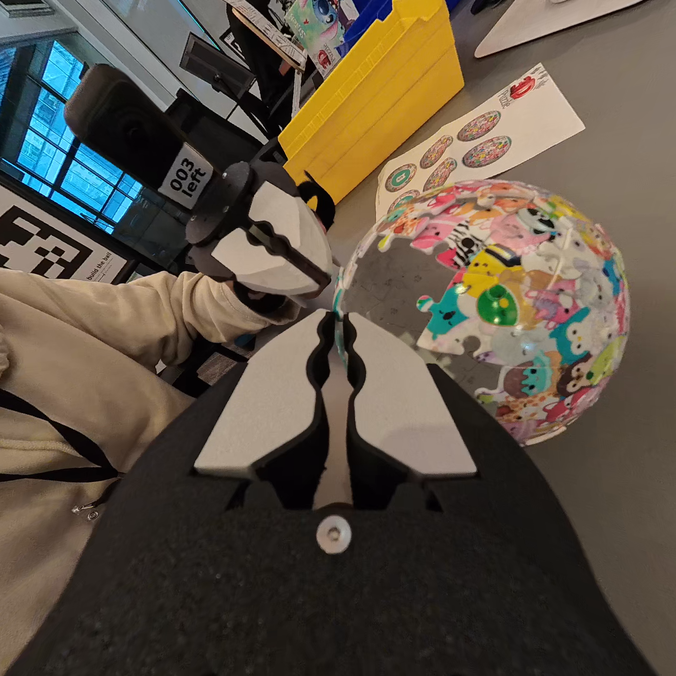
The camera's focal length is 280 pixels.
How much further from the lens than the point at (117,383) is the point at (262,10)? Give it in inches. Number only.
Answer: 42.0
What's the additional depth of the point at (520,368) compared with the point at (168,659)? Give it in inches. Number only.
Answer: 2.1
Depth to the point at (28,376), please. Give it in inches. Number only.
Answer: 11.7
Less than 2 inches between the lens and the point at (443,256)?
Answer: no
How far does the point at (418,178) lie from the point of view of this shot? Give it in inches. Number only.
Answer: 14.2
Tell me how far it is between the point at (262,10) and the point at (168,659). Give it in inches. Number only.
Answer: 87.3
